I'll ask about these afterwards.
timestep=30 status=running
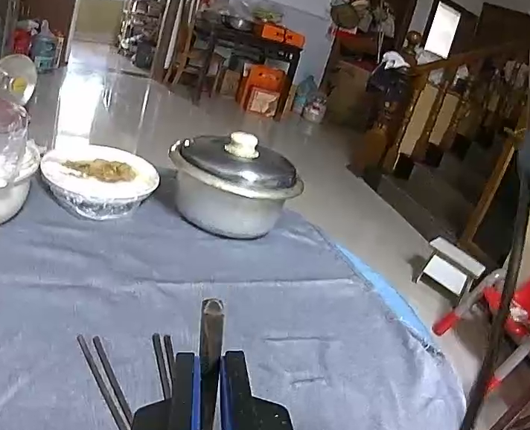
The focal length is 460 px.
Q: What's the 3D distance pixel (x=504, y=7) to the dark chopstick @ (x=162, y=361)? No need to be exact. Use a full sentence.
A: The distance from pixel (x=504, y=7) to the dark chopstick @ (x=162, y=361) is 6.4 metres.
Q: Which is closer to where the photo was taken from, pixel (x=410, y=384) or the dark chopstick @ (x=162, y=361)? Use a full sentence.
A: Looking at pixel (x=410, y=384) and the dark chopstick @ (x=162, y=361), what sits nearer the lens is the dark chopstick @ (x=162, y=361).
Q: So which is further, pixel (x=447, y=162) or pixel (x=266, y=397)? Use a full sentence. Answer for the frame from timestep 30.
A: When pixel (x=447, y=162) and pixel (x=266, y=397) are compared by camera distance, the farther is pixel (x=447, y=162).
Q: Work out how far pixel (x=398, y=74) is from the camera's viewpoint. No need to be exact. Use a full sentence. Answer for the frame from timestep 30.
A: The distance from the camera to pixel (x=398, y=74) comes out to 3.2 metres.
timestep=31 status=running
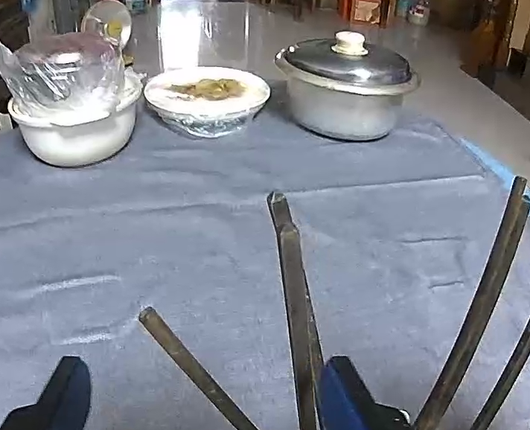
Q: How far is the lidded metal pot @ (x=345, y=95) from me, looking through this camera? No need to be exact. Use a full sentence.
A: In this image, the depth of the lidded metal pot @ (x=345, y=95) is roughly 0.6 metres.
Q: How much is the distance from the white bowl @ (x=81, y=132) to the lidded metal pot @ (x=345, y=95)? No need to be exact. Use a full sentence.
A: The white bowl @ (x=81, y=132) and the lidded metal pot @ (x=345, y=95) sit about 0.4 metres from each other.
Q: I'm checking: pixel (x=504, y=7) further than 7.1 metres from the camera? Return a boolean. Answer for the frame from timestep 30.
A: False
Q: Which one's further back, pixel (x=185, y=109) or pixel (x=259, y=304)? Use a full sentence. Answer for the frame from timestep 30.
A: Of pixel (x=185, y=109) and pixel (x=259, y=304), the more distant from the viewpoint is pixel (x=185, y=109).
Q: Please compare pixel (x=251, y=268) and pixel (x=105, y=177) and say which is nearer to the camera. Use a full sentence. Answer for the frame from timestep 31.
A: The nearer to the camera, of pixel (x=251, y=268) and pixel (x=105, y=177), is pixel (x=251, y=268).
